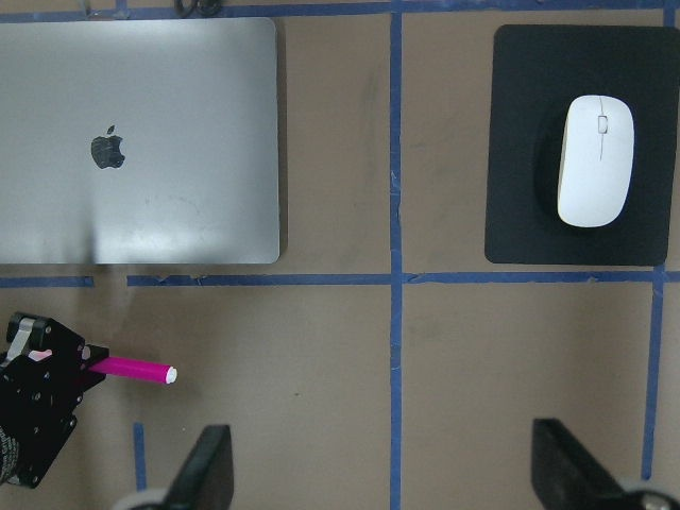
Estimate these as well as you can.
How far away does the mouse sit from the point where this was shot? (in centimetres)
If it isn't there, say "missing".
The mouse lies at roughly 41 centimeters from the camera.
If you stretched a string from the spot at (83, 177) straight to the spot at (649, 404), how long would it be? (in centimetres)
The straight-line distance between the spot at (83, 177) and the spot at (649, 404) is 56 centimeters.
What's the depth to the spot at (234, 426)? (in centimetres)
Seen from the camera, the spot at (234, 426) lies at a depth of 47 centimeters.
